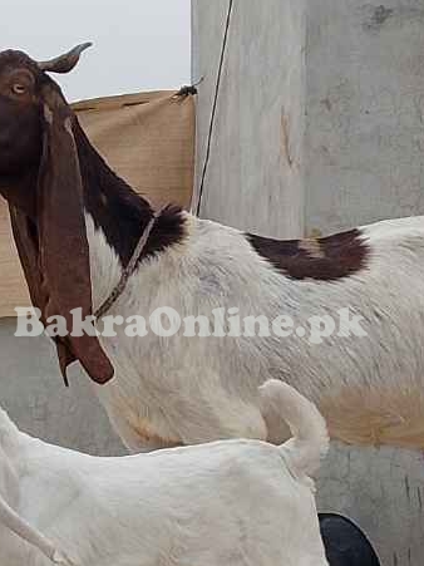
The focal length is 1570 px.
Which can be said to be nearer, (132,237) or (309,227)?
(132,237)

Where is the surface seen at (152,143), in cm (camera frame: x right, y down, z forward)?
(-33, -76, 861)

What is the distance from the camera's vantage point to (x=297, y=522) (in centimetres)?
361

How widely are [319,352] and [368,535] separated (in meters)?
2.11

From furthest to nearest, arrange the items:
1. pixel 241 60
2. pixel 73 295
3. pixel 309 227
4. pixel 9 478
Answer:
pixel 241 60
pixel 309 227
pixel 73 295
pixel 9 478

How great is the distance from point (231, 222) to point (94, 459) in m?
4.28

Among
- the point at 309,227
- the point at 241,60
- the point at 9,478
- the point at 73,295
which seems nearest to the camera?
the point at 9,478

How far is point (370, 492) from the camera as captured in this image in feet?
20.6

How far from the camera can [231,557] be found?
3.55 metres

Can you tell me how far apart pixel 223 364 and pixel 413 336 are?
55 cm

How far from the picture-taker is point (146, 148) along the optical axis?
28.2 ft

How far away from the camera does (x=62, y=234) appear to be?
13.9ft

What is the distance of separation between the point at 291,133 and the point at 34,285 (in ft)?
7.47

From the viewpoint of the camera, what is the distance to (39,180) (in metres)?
4.31

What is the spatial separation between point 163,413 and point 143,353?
0.17 m

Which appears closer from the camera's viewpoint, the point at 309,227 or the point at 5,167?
the point at 5,167

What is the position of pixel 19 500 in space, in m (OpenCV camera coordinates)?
(-0.42, 0.47, 3.41)

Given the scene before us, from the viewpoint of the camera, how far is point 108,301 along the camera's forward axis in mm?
4383

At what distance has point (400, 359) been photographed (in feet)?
14.5

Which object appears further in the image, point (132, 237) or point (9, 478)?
point (132, 237)

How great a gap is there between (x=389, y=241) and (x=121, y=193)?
797mm

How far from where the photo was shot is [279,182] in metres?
6.67

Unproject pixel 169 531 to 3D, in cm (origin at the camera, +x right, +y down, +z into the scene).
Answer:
(-9, 56, 350)
